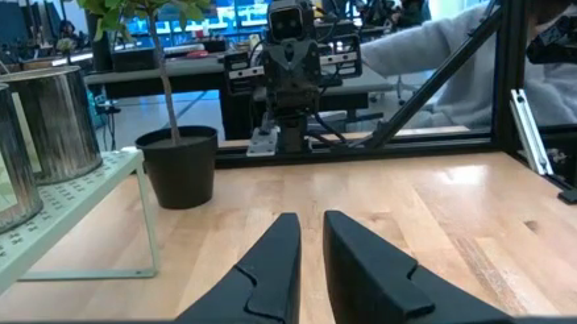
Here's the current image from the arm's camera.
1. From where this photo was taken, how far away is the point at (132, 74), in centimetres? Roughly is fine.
106 centimetres.
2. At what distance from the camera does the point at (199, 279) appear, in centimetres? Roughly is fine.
44 centimetres.
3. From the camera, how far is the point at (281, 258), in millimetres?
78 millimetres.
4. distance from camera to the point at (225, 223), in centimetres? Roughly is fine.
56 centimetres.
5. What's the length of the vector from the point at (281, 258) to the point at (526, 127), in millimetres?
704 millimetres.
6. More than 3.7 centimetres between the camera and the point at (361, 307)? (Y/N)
Y.
